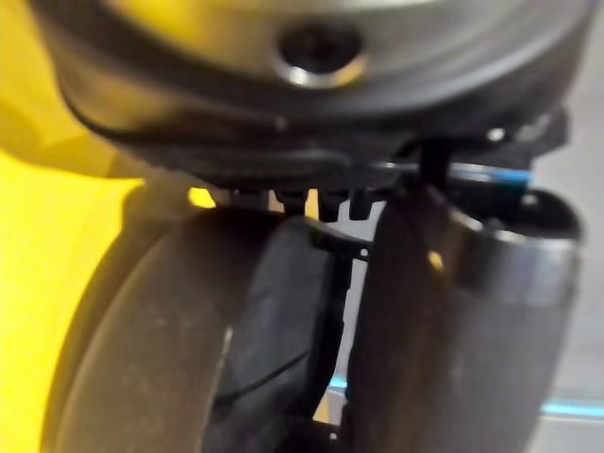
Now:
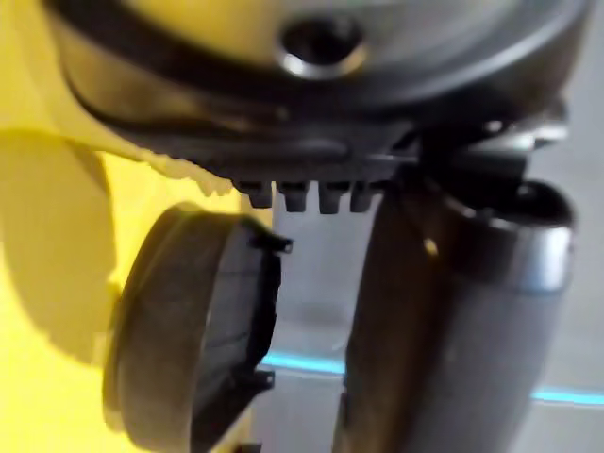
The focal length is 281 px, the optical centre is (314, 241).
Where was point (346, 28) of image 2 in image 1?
moved
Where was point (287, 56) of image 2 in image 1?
moved
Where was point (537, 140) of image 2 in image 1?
moved
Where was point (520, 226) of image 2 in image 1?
on the gripper
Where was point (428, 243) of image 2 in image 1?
on the gripper
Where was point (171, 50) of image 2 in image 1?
on the gripper
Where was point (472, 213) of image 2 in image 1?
on the gripper
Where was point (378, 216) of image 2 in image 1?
on the gripper
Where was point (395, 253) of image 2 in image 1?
on the gripper
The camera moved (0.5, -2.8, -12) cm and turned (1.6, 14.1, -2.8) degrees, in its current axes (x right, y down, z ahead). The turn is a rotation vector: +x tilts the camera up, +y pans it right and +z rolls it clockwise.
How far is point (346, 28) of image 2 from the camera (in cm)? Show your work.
In image 1: it moved, so can't triangulate
Depth by eye ≈ 3.9 cm
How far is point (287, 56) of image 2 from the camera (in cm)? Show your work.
In image 1: it moved, so can't triangulate
Depth by eye ≈ 4.2 cm
